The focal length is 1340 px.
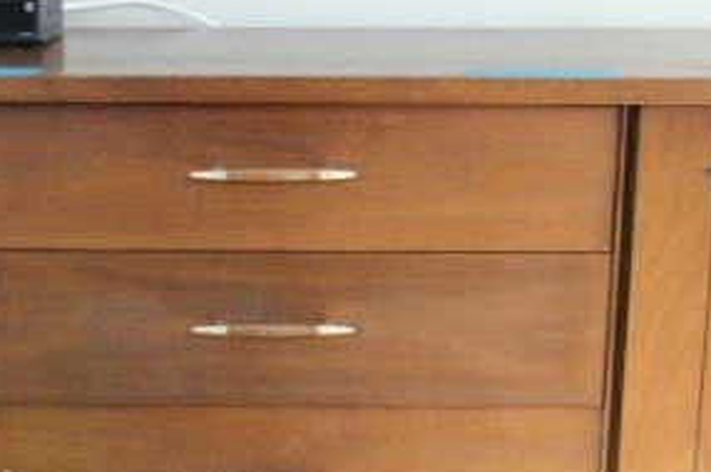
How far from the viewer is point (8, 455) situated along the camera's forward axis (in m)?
1.44

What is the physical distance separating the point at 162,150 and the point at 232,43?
288 millimetres

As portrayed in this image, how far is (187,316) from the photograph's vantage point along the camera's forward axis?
1406mm

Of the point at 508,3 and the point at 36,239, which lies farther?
the point at 508,3

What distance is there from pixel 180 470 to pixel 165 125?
38 centimetres

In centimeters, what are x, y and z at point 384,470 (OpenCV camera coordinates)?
(3, 25, 146)

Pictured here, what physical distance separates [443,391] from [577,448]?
0.16 m

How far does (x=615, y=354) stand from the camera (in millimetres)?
1454

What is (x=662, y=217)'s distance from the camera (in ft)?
4.63

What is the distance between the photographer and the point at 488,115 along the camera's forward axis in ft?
4.53

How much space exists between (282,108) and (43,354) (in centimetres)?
37

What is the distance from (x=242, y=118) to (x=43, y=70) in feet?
0.70

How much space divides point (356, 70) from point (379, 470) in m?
0.43

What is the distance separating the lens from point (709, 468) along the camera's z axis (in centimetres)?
148

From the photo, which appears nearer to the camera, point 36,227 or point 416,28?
point 36,227

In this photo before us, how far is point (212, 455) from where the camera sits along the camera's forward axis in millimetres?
1440

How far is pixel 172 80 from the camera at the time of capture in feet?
4.38

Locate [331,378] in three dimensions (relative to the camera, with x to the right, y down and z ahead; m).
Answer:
(-0.03, 0.15, 1.43)

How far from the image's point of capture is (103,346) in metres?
1.41

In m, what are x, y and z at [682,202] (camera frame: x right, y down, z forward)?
(0.33, -0.03, 1.41)
